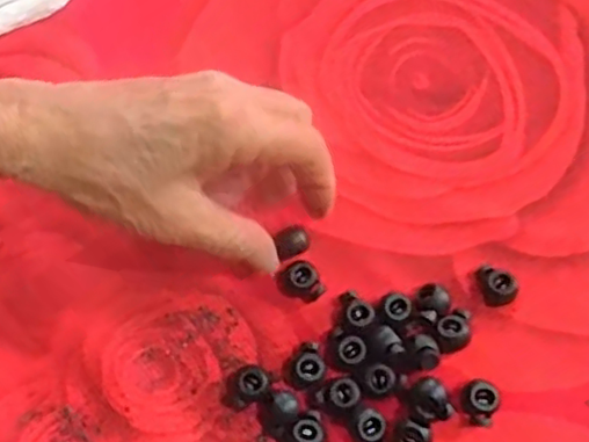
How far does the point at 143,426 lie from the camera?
0.306 m

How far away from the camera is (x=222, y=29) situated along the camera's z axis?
370 mm

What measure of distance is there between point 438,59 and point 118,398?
0.225 meters

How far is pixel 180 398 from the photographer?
0.314 metres

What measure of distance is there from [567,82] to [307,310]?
0.564 feet

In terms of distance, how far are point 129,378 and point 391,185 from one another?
0.150m

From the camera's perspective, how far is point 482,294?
332 millimetres

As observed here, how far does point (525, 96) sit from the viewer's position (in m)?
0.364

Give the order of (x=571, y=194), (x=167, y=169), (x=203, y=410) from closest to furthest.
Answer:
(x=167, y=169)
(x=203, y=410)
(x=571, y=194)

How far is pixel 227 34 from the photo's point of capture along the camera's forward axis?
0.369m

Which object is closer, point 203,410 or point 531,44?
point 203,410

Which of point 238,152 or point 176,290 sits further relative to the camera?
point 176,290

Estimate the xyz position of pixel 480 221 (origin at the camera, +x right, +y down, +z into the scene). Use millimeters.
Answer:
(86, 0, 344)

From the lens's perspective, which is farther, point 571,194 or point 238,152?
point 571,194

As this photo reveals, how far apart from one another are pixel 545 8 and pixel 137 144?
9.20 inches

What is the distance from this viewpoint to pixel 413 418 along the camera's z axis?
0.981 feet

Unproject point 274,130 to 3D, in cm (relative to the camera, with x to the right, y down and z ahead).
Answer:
(-0.8, -3.5, 28.2)

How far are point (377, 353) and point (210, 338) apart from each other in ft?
0.245

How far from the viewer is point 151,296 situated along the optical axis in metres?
0.328

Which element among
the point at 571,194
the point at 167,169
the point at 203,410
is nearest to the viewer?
the point at 167,169

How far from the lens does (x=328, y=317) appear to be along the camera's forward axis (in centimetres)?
32.8

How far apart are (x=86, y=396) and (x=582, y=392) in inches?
8.38

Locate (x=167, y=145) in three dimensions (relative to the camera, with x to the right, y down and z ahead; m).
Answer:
(-0.047, -0.028, 0.264)
